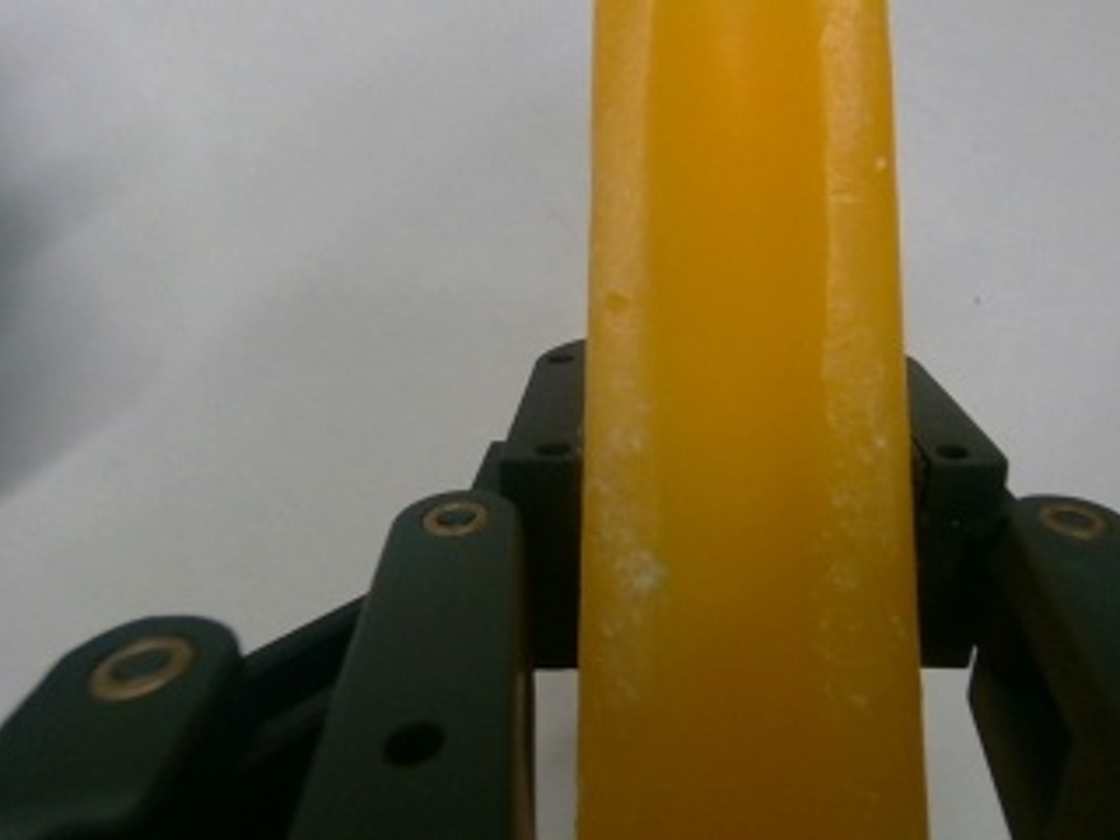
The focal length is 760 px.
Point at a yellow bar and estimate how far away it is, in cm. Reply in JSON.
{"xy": [750, 740], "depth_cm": 6.8}
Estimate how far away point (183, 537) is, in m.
0.164
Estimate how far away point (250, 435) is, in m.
0.171
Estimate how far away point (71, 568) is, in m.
0.161
